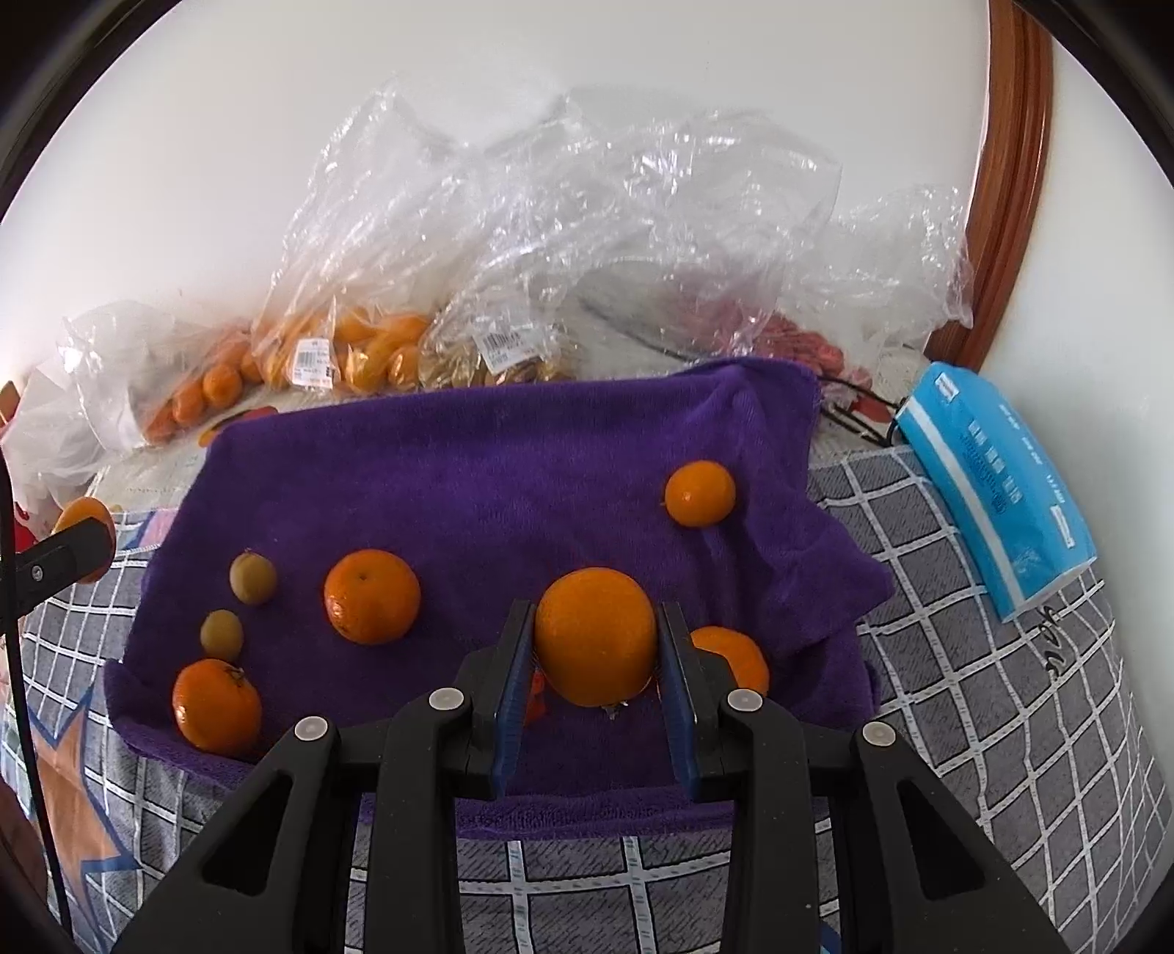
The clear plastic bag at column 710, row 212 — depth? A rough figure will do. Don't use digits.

eight inches

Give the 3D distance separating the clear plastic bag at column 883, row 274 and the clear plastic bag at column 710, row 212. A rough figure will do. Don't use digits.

eight inches

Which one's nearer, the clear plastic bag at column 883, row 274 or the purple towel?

the purple towel

